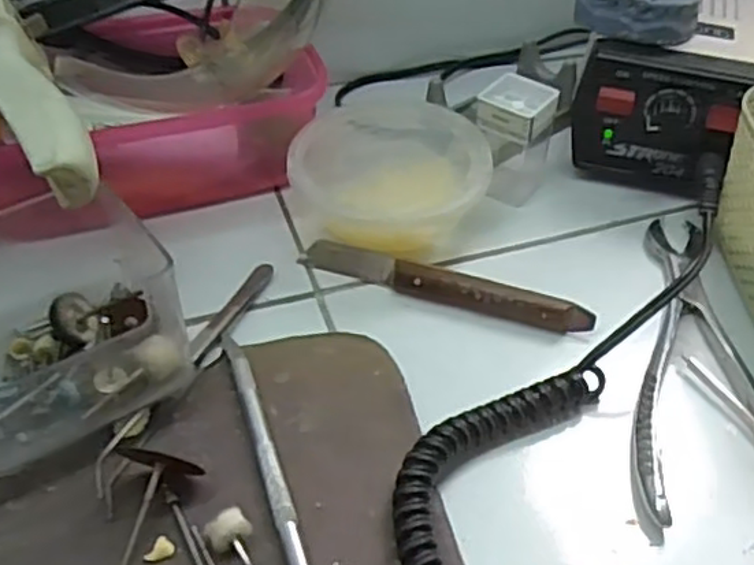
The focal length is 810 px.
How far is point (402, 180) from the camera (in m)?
0.43
